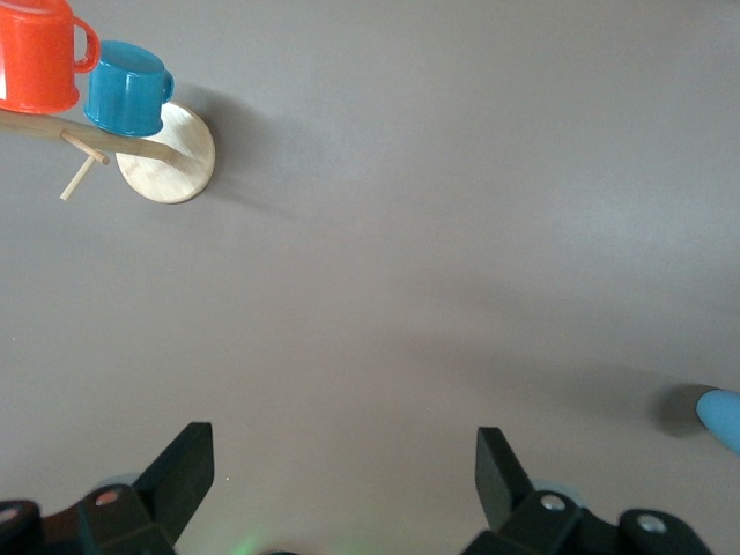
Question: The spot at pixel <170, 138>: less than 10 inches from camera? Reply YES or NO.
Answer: NO

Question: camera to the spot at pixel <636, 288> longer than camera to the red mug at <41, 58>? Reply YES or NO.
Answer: YES

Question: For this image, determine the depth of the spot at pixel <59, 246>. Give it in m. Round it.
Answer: Maybe 0.63 metres.

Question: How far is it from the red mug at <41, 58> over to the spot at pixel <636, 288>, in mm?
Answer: approx 685 millimetres

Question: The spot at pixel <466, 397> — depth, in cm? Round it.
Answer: Close to 65 centimetres.

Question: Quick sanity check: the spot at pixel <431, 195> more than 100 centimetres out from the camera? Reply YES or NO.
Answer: NO

